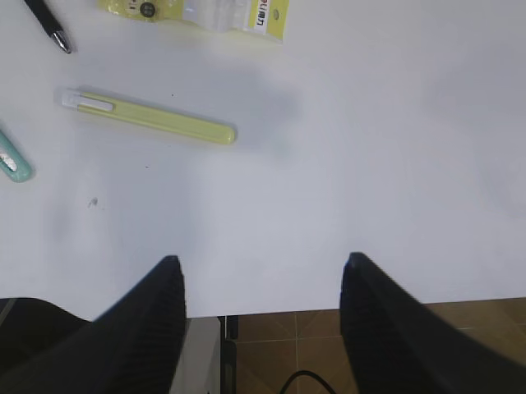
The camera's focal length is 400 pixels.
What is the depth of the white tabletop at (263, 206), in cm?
31.8
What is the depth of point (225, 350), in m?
1.012
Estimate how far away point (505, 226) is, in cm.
33.6
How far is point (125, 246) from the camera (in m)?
0.319
